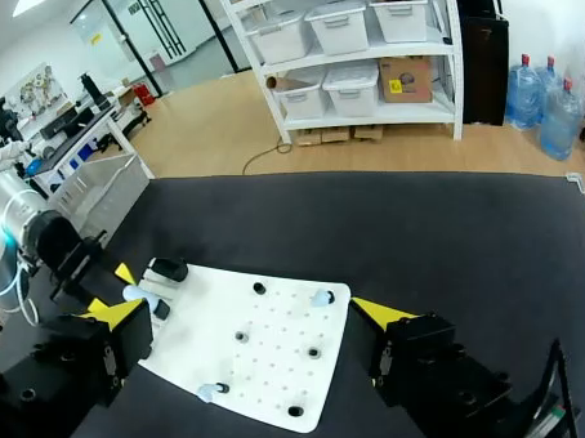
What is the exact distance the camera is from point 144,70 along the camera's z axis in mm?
3362

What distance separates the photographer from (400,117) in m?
1.43

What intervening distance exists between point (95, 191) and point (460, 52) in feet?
5.47

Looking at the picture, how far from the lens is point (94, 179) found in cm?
64.3

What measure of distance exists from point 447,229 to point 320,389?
0.722 feet

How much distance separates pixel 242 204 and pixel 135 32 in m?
4.24

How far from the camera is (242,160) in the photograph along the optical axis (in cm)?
187.3

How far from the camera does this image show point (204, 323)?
0.29m

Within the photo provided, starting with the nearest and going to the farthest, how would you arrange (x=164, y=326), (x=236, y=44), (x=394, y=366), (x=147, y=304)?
(x=394, y=366) → (x=147, y=304) → (x=164, y=326) → (x=236, y=44)

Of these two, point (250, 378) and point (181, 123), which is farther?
point (181, 123)

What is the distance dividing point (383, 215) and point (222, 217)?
0.778 feet

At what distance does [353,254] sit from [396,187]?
11.5 cm

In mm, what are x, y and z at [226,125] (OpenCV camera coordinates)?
(-585, -844, 2305)

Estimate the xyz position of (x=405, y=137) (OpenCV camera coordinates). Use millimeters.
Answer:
(710, -493, 1538)

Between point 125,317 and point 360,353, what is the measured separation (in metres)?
0.08

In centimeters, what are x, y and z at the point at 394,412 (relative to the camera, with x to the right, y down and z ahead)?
(9.7, 17.1, 18.5)

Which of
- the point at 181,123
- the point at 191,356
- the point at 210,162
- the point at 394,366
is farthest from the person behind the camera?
the point at 181,123

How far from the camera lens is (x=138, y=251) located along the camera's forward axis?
1.373 feet

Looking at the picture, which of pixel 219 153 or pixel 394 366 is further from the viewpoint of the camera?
pixel 219 153

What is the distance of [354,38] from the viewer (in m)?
1.09

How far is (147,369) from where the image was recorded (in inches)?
10.47

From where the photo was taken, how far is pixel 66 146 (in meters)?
1.37
